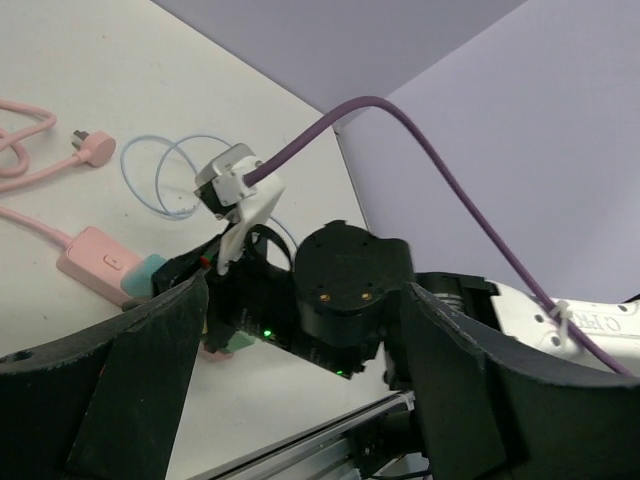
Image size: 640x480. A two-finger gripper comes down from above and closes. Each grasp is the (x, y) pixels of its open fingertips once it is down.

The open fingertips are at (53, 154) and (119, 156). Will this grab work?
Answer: No

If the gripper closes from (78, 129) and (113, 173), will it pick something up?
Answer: Yes

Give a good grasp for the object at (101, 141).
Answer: [[86, 183], [90, 129]]

